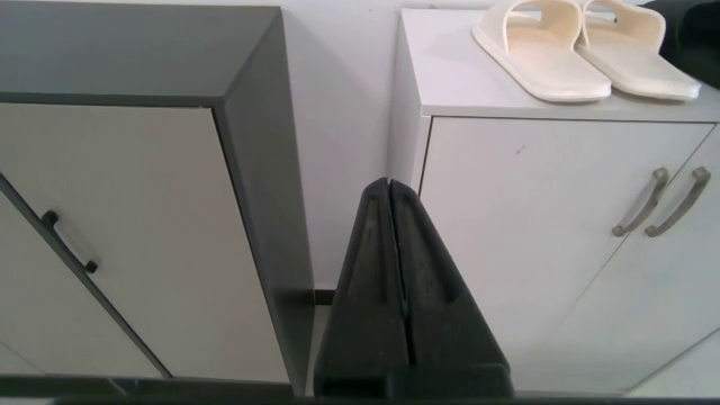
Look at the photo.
Point to a white cabinet, then give the depth in cm.
Answer: (450,68), 30.9 cm
Range to the dark cabinet at pixel (135,56)?
Answer: roughly 32.2 cm
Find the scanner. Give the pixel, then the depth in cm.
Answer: no scanner in this image
